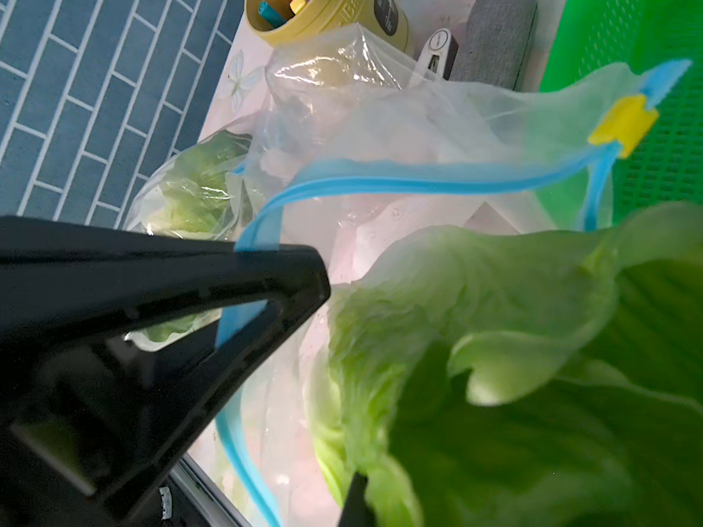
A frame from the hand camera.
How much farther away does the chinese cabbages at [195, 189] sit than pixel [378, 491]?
378 mm
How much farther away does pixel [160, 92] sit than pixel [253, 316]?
587 mm
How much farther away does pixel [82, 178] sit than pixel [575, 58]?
406 mm
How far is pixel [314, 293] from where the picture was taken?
114 mm
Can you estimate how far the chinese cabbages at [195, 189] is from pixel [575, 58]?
383 mm
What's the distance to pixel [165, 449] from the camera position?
105 mm
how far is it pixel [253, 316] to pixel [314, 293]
18 mm
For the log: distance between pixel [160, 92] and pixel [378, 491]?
771 mm
